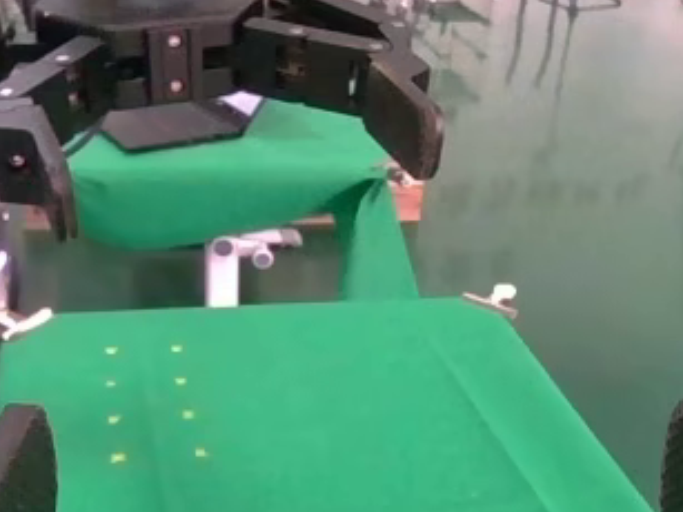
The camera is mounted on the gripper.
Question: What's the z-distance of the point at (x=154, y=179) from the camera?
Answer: around 1.48 m

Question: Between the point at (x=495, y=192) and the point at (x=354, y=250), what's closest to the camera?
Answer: the point at (x=354, y=250)

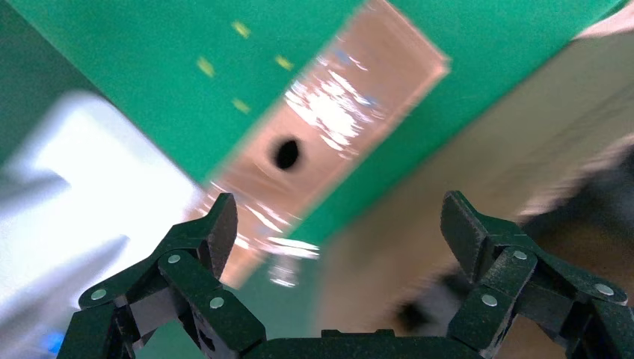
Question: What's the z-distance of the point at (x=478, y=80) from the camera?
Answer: around 0.31 m

